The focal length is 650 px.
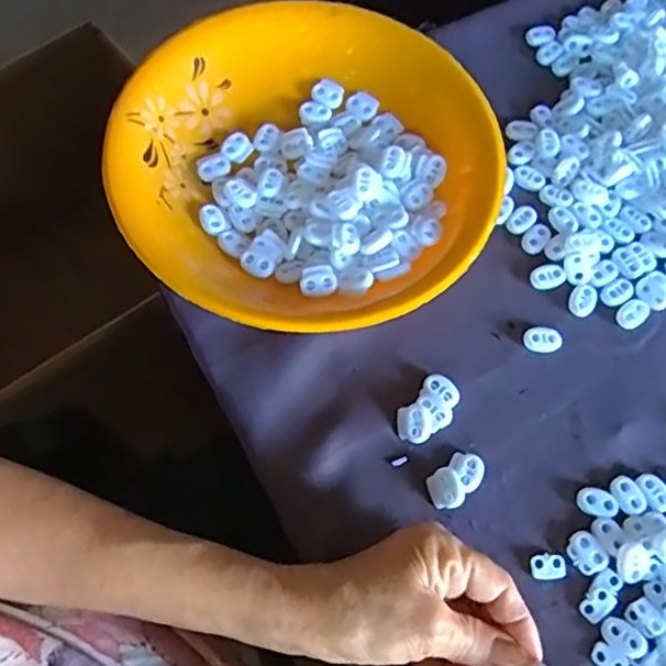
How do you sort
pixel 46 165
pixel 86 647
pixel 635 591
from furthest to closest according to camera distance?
pixel 46 165 → pixel 635 591 → pixel 86 647

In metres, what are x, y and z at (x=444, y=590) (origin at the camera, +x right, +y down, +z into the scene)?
(0.051, 0.120, 0.300)

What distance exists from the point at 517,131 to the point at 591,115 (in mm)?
55

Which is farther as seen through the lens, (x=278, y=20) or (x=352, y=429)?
(x=278, y=20)

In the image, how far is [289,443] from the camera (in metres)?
0.374

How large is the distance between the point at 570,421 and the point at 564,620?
0.113 metres

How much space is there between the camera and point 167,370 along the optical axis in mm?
660

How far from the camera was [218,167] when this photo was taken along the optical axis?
0.439 metres

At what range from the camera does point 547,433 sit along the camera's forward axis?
1.284ft

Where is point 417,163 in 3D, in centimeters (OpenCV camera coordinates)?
(5.5, -11.2, 44.0)

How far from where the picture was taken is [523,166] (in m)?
0.467

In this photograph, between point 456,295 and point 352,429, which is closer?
point 352,429

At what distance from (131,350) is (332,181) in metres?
0.316

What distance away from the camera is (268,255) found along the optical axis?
40.8 centimetres

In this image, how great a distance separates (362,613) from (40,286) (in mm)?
1117

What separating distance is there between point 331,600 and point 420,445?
4.83 inches

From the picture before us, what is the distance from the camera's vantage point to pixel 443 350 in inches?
16.08

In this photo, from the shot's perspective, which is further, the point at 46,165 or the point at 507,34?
the point at 46,165

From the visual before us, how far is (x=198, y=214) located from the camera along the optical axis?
16.55 inches

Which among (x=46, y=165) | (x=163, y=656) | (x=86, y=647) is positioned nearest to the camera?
(x=86, y=647)

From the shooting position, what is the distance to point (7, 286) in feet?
3.886

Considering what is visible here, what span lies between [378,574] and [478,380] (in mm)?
153

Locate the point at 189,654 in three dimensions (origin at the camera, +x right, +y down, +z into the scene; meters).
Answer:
(-0.075, 0.169, 0.333)
